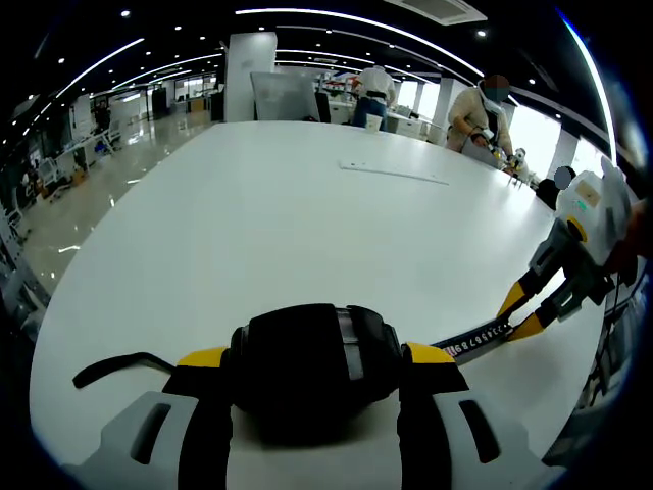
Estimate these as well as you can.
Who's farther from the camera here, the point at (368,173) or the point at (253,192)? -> Probably the point at (368,173).
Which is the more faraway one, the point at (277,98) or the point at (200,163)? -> The point at (277,98) is farther.
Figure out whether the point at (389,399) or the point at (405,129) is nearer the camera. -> Should be the point at (389,399).
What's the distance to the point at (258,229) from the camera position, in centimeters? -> 25.3 centimeters.
